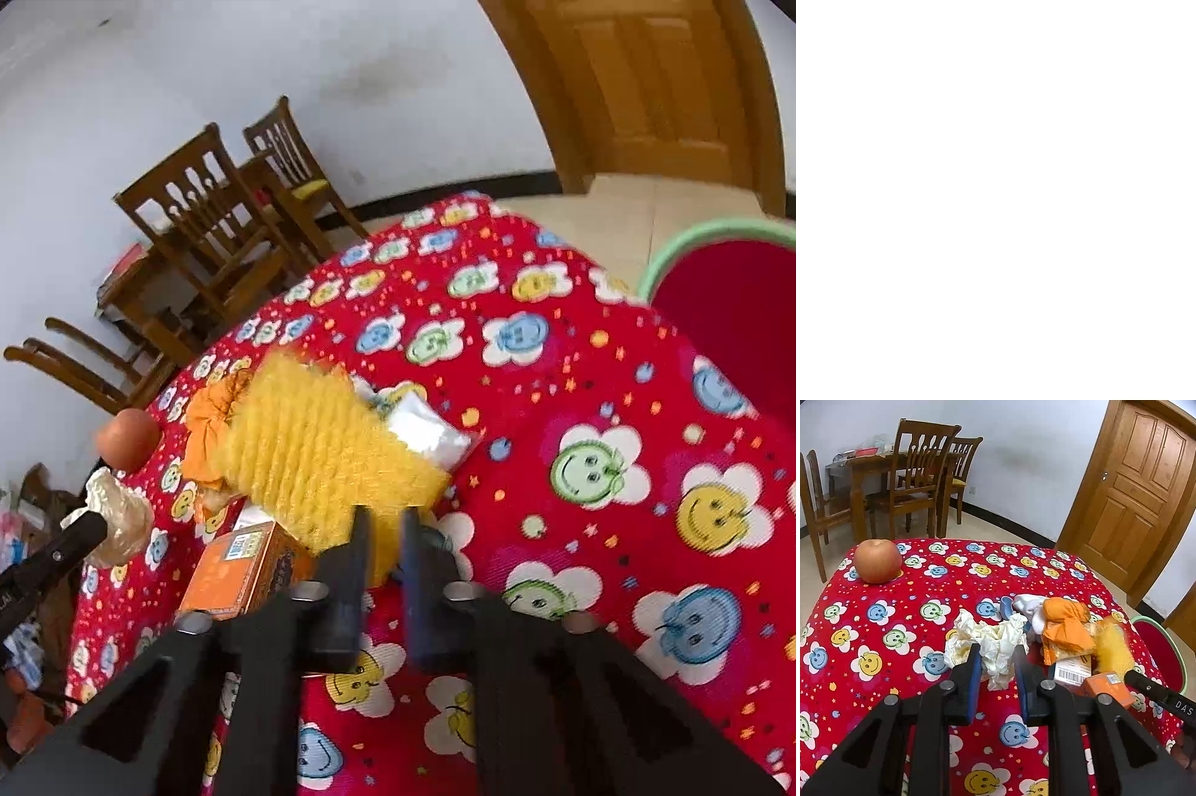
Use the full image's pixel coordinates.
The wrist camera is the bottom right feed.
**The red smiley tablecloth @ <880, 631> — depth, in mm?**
around 184 millimetres

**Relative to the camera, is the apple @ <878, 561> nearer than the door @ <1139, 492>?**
yes

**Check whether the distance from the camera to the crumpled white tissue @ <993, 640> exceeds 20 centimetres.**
no

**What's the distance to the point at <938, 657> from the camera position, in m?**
around 0.182 metres

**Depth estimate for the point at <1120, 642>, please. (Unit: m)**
around 0.184 metres

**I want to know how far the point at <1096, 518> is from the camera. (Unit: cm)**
around 150.5 centimetres

